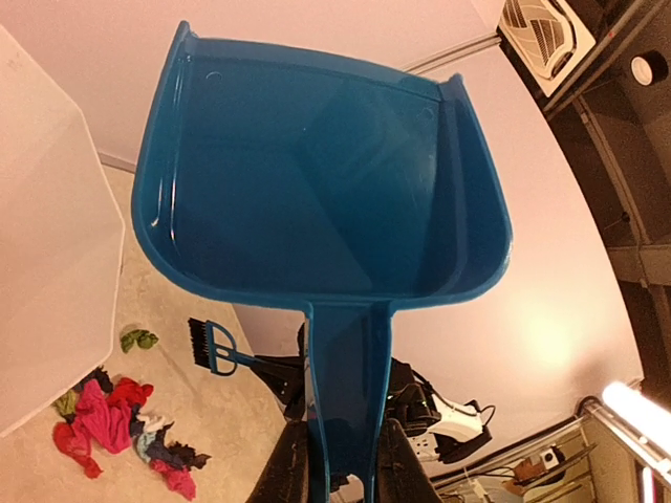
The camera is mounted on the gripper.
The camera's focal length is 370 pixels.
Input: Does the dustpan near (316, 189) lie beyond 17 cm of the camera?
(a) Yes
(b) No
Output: (b)
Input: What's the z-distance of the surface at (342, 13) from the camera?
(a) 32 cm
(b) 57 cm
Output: (b)
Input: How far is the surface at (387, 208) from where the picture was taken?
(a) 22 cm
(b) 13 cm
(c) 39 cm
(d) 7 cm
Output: (b)
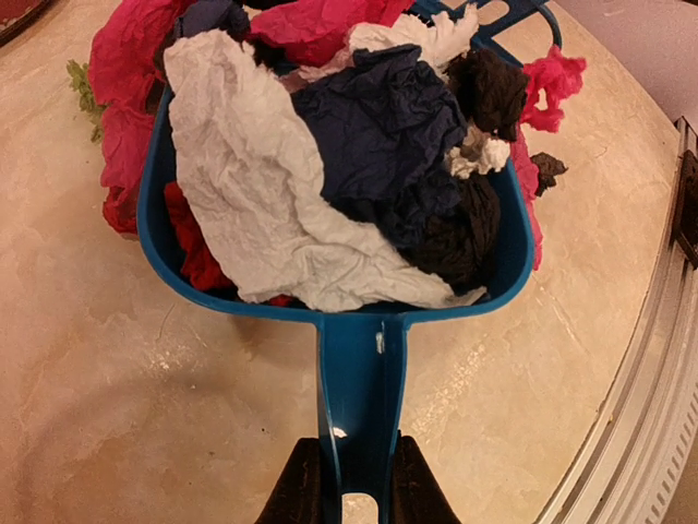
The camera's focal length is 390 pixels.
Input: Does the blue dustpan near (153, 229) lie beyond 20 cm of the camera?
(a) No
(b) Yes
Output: (a)
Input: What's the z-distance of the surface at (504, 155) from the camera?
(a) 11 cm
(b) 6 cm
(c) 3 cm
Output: (a)
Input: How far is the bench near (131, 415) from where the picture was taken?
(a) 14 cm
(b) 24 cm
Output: (a)
